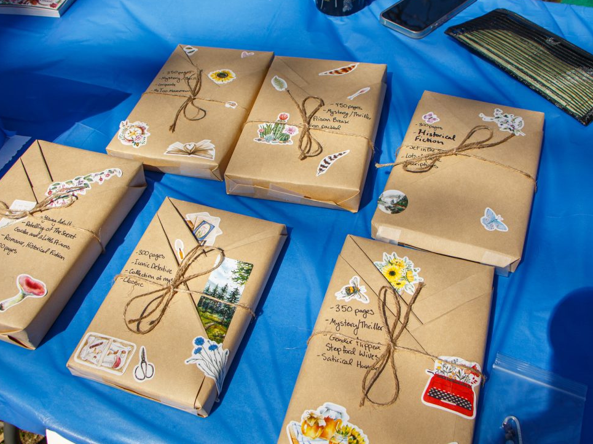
### What's the camera depth reading for the jute string at (391,346)? Tell me briefly.
Roughly 19.3in from the viewpoint.

### I want to know how far the jute string at (391,346) is from the kraft paper package at (180,306). Tell me briefly.
That's roughly 7.0in.

### The kraft paper package at (180,306) — how wide is it in reality? Tell me briefly.
That'd be about 4.7in.

